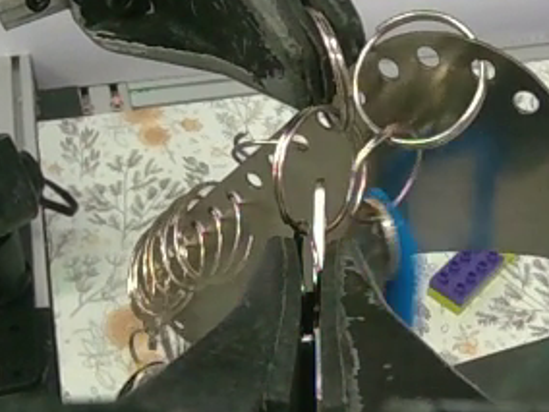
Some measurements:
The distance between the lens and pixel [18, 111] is eighty-one centimetres.
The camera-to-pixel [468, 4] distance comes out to ninety-seven centimetres.
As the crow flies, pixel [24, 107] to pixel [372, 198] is seventy-three centimetres.
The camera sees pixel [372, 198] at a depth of fourteen centimetres.
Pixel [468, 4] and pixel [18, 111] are fifty-two centimetres apart.
